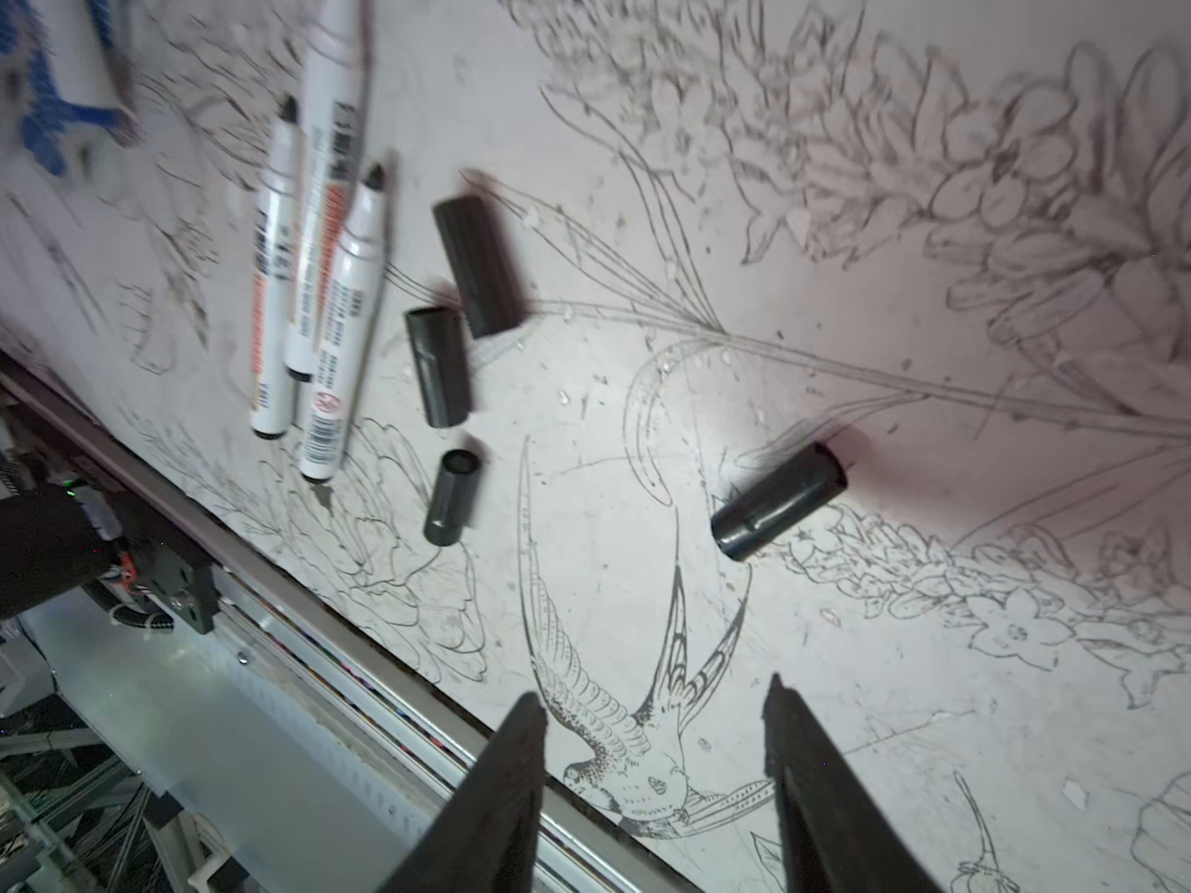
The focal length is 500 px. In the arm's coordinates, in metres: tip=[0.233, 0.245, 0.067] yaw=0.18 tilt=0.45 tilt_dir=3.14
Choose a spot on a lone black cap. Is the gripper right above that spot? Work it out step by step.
Lone black cap: at (780, 500)
Where the gripper would land: (735, 547)
Offset right in the image: about 0.014 m
Offset up in the image: about 0.024 m
Image right, in the arm's axes = (cos(yaw), sin(yaw)) = (cos(0.18), sin(0.18)) = (0.984, 0.179)
Image up, in the arm's axes = (-sin(yaw), cos(yaw)) = (-0.179, 0.984)
Move = offset right * image right + offset up * image up = 0.014 * (0.984, 0.179) + 0.024 * (-0.179, 0.984) = (0.009, 0.026) m
New position = tip + move = (0.233, 0.245) + (0.009, 0.026) = (0.242, 0.271) m
Distance to move = sqrt(0.009^2 + 0.026^2) = 0.028 m
Lined up (within 0.02 m)? 0.028 >= 0.02, so no
